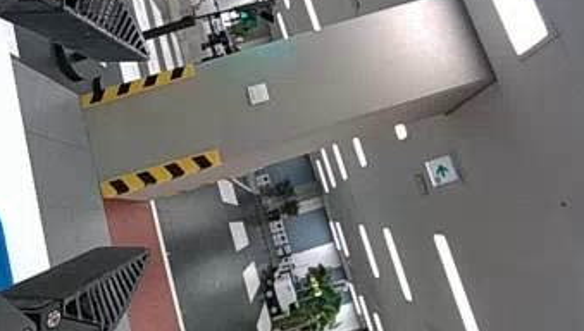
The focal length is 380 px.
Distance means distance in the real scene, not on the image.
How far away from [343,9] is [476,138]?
10.165 ft

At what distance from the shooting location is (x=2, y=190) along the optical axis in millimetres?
528

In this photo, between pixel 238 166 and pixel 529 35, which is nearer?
pixel 529 35

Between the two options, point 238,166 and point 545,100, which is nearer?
point 545,100

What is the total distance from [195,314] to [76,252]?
1.95 m

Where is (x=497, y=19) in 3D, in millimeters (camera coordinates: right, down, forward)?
(1260, -899, 2293)

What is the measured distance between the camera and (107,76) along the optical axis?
10.195ft

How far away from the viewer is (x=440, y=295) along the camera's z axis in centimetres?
495.0

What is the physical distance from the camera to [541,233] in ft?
8.32

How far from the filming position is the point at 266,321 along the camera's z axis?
25.700ft

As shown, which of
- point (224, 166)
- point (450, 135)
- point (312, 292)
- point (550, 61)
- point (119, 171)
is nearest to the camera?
point (550, 61)

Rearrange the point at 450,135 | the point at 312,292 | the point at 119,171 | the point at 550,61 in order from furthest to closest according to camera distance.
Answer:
the point at 312,292 > the point at 450,135 > the point at 119,171 > the point at 550,61

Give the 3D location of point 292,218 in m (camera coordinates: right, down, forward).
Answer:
(-0.013, 1.440, 10.401)

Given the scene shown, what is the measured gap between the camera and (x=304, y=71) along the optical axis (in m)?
2.50

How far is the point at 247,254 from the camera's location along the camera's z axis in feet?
26.15

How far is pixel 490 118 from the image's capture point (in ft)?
8.83

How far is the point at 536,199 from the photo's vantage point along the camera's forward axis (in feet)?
8.12

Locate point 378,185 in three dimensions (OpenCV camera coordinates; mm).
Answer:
(1431, 325, 6319)

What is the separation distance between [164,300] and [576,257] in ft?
9.32

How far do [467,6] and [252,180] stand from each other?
8.33 m

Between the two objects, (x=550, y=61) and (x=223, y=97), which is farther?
(x=223, y=97)

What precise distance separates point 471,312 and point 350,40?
10.638 ft

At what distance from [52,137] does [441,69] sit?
242.2 cm
